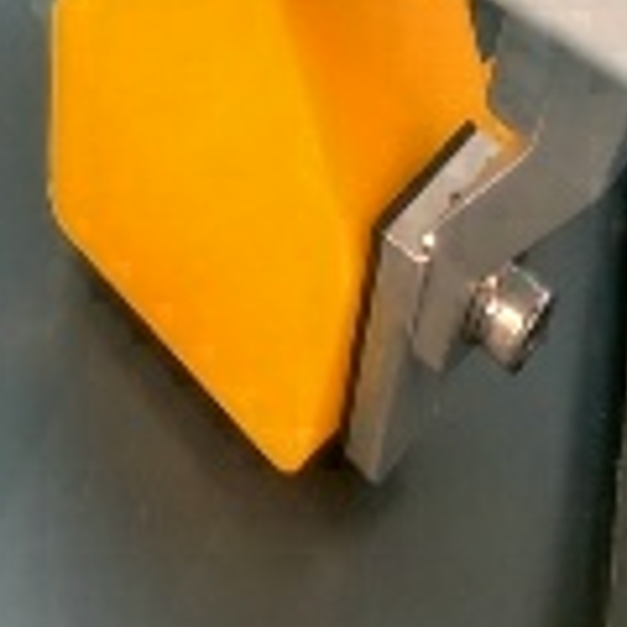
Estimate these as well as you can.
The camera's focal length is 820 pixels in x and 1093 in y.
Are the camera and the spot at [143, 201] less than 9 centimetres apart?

No.

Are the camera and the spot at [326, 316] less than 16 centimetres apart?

Yes.

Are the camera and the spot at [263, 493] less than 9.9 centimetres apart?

No.

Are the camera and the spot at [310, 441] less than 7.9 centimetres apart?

No.

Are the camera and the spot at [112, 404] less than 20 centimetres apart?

Yes.

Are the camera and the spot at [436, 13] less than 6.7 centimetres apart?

No.

